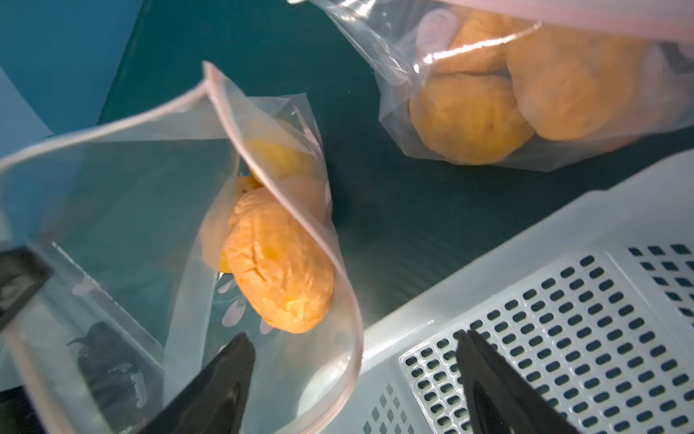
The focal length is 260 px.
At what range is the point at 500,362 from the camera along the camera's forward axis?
7.8cm

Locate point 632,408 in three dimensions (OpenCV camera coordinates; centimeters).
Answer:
(20.8, 13.0, 19.5)

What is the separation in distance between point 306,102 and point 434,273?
0.212m

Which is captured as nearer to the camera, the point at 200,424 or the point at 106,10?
the point at 200,424

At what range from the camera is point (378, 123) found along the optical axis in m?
0.261

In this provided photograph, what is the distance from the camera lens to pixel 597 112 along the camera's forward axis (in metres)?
0.147

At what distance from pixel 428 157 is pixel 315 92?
0.141 m

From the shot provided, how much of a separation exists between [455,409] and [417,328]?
126 mm

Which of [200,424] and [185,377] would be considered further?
[185,377]

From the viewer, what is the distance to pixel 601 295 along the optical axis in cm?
20.2

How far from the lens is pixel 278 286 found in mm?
163

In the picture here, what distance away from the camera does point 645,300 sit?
19.5 cm

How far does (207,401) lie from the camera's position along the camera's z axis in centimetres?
7.1

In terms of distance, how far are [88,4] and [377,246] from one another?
52.4 cm

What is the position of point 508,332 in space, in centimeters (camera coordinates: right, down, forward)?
(13.4, 8.8, 21.9)

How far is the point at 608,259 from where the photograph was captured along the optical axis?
202 millimetres

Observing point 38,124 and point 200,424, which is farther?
point 38,124

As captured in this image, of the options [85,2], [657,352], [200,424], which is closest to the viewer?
[200,424]

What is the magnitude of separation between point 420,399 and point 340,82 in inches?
11.61

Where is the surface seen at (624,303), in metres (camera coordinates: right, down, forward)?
(0.209, 0.061, 0.198)

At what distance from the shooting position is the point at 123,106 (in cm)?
38.2

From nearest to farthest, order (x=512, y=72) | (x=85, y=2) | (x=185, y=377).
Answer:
1. (x=512, y=72)
2. (x=185, y=377)
3. (x=85, y=2)

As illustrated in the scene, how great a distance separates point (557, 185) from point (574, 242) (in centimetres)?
10.2
